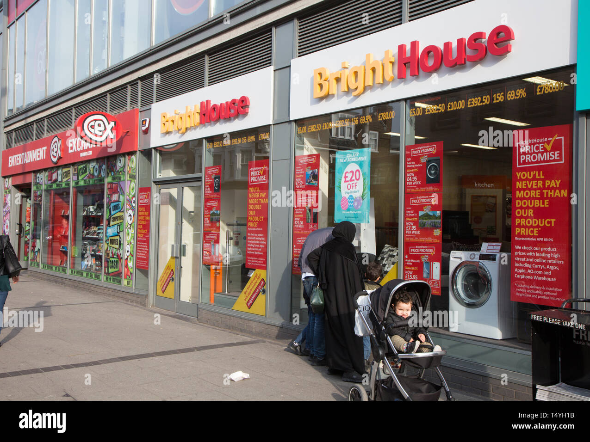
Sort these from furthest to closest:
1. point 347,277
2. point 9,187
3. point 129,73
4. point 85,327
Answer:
point 9,187
point 129,73
point 85,327
point 347,277

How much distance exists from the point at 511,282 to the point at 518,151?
142 centimetres

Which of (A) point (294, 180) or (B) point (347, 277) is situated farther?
(A) point (294, 180)

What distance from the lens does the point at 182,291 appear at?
11.4 m

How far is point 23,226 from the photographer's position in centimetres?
2005

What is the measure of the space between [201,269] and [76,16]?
10044 mm

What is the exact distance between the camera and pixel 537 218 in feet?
18.4

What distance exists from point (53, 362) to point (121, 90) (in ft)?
28.0

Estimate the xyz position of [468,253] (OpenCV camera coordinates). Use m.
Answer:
(2.04, 0.38, 6.35)

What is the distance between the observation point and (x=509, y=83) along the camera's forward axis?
233 inches

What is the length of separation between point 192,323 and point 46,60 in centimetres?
1231

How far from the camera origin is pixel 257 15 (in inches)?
368

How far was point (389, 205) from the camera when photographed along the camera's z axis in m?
7.20

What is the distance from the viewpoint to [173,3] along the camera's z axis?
11.7 metres

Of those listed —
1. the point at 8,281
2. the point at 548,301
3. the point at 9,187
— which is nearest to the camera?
the point at 548,301

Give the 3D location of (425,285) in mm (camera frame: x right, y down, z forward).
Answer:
(1217, 602, 5051)

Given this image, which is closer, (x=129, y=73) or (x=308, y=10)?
(x=308, y=10)

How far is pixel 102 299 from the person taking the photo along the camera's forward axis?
13327mm

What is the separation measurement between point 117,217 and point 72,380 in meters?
7.96

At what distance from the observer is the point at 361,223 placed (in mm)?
7587

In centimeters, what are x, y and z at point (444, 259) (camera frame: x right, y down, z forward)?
(180, 46, 653)
